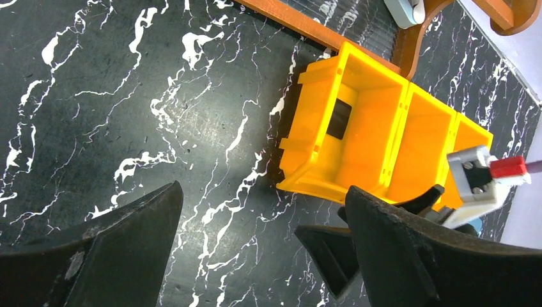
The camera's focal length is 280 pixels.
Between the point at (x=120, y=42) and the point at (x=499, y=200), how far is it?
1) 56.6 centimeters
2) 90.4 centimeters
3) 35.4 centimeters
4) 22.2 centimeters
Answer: 3)
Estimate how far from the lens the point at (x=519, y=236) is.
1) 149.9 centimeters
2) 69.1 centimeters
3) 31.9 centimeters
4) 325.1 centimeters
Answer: 2)
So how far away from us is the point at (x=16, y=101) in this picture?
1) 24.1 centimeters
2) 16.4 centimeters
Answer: 1)
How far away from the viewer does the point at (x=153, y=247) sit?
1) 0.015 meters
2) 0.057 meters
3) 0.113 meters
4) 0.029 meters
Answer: 3)
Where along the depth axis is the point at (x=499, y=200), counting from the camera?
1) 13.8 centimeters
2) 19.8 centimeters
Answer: 2)
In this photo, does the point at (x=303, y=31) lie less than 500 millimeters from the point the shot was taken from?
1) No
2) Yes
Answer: 2)
